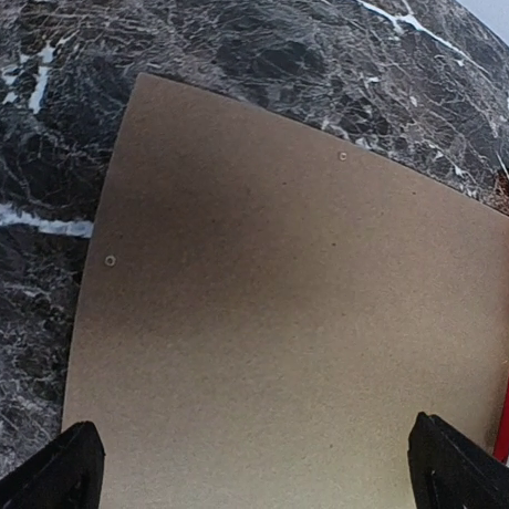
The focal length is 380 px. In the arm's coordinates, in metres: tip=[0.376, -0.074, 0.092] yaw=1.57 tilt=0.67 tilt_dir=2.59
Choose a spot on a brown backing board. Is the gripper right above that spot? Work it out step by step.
Brown backing board: pixel (298, 298)
Going straight down, the gripper lands at: (192, 388)
Gap right in the image ≈ 0.053 m
Gap up in the image ≈ 0.040 m
Image right, in the arm's axes = (cos(yaw), sin(yaw)) = (cos(1.57), sin(1.57)) = (0.001, 1.000)
Image up, in the arm's axes = (-sin(yaw), cos(yaw)) = (-1.000, 0.001)
Move = gap right × image right + gap up × image up = 0.053 × (0.001, 1.000) + 0.040 × (-1.000, 0.001) = (-0.040, 0.053) m
Goal = tip + move = (0.376, -0.074) + (-0.040, 0.053) = (0.336, -0.021) m
Distance to move = √((-0.040)² + 0.053²) = 0.066 m
Lined up (within 0.02 m)? 0.066 ≥ 0.02, so no
